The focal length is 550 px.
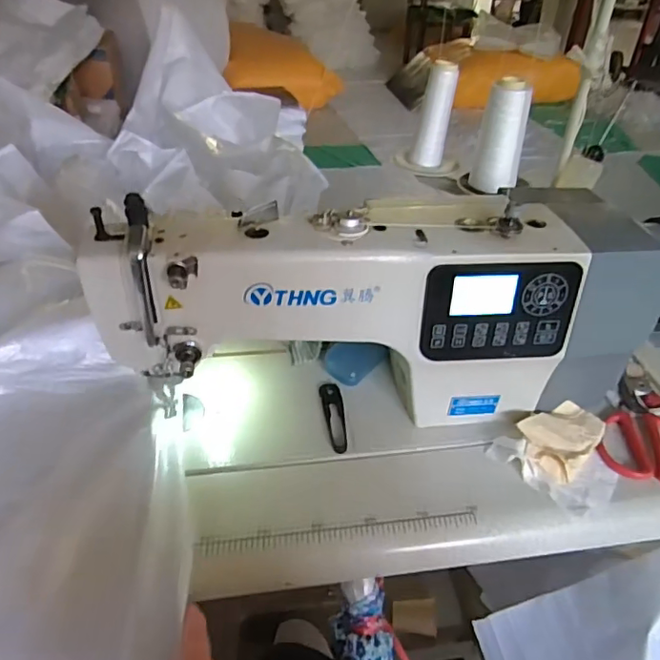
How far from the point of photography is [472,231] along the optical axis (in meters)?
0.52

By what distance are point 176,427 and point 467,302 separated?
1.115ft

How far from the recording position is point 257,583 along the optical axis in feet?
1.64

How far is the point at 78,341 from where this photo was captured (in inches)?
25.87

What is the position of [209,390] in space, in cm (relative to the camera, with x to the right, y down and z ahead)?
(-14.3, 7.2, 65.4)

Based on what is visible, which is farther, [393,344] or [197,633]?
[393,344]

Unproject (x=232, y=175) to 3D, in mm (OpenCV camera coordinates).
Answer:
(-295, -469, 1647)

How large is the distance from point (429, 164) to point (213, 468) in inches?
25.95

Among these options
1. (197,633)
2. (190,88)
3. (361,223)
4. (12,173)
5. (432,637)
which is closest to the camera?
(197,633)

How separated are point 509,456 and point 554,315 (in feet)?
0.52

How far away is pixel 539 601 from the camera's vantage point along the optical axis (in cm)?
78.3

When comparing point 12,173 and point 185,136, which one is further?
point 185,136

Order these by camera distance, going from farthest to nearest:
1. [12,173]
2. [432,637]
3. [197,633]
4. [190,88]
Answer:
[190,88] → [12,173] → [432,637] → [197,633]

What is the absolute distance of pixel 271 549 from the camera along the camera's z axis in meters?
0.51

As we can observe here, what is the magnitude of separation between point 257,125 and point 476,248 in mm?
2048

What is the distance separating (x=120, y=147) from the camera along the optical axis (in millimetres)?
1760

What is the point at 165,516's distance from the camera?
0.52m

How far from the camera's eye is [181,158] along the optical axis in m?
1.51

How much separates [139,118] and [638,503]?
216.8cm

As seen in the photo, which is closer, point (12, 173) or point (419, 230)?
point (419, 230)

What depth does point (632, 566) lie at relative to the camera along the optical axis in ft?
2.43

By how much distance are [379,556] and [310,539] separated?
6.8 cm

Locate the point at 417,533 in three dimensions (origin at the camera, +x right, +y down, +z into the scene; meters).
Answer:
(0.085, 0.197, 0.531)
